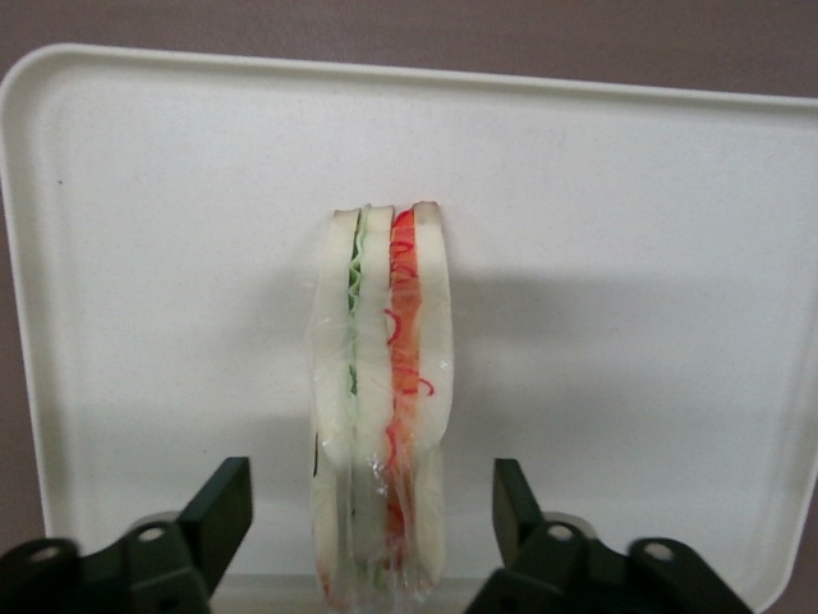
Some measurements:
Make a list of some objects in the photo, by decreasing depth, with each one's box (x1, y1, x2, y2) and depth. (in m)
white tray: [0, 46, 818, 613]; 0.231 m
wrapped sandwich: [312, 202, 454, 613]; 0.163 m

